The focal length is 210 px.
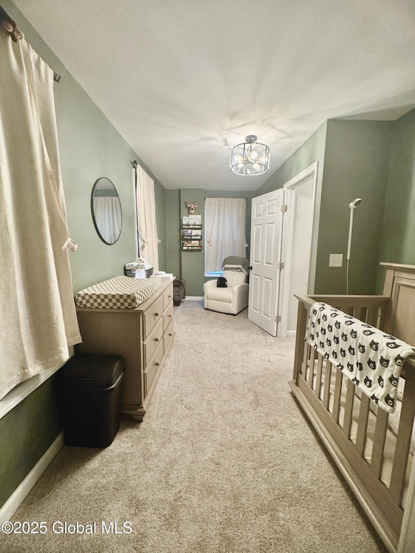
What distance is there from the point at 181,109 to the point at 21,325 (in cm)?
191

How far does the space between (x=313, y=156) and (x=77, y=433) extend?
3.00 metres

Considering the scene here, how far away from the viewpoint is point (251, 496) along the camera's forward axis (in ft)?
3.40

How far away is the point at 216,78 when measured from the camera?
54.8 inches

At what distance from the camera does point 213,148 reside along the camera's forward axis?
2.45 metres

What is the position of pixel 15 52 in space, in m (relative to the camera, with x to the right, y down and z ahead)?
(-0.84, -0.98, 0.90)

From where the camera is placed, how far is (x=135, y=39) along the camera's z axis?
114cm

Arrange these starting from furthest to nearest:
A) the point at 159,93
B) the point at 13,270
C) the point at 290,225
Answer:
1. the point at 290,225
2. the point at 159,93
3. the point at 13,270

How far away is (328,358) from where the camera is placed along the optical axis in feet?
4.15

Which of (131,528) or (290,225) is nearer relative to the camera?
(131,528)

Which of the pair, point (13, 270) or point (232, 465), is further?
point (232, 465)

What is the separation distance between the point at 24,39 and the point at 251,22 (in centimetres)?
111

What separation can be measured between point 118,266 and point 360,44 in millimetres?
2382

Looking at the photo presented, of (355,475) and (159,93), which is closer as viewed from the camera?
(355,475)

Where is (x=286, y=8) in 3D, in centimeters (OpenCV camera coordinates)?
(38, -128, 98)

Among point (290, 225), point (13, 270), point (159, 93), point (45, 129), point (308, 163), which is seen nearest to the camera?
point (13, 270)

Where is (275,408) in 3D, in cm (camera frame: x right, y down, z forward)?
(53, 103, 161)

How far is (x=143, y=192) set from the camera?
107 inches

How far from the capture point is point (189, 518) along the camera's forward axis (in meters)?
0.95

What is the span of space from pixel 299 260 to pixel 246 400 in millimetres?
2025

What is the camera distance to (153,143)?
235cm

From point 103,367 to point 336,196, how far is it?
2.40 m

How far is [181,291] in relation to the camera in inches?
167
